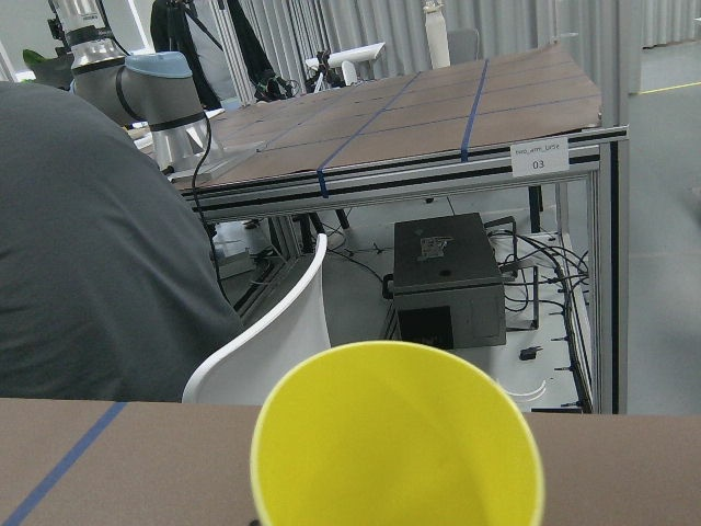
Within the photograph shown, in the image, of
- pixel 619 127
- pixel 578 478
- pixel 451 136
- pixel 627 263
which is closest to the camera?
pixel 578 478

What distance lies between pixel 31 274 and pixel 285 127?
37.99 inches

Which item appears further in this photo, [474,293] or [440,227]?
[440,227]

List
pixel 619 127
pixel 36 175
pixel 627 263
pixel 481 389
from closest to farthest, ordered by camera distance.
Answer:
pixel 481 389, pixel 36 175, pixel 619 127, pixel 627 263

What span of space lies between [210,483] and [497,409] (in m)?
0.162

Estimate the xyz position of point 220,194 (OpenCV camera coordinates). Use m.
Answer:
(-0.241, -0.131, 0.943)

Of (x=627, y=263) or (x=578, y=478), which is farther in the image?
(x=627, y=263)

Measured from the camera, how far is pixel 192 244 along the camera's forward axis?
2.417 ft

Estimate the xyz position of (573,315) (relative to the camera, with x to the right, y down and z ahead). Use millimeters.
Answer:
(672, 150, 1532)

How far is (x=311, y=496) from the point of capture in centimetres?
17.0

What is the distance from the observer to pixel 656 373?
4.619 feet

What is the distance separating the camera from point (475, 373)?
0.156 m

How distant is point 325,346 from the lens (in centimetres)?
82.2

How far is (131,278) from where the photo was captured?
0.625 m

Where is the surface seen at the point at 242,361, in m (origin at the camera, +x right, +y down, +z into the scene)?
(-0.113, 0.100, 0.532)

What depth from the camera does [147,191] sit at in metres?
0.691

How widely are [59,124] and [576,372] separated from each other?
4.060 feet

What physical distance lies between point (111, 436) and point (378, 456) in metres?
0.189

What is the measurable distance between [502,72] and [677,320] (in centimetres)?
94.2

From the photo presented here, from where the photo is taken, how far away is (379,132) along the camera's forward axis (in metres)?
1.072

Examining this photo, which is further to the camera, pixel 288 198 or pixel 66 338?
pixel 288 198

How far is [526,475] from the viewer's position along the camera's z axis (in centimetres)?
13.4

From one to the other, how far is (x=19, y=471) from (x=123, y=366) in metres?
0.337
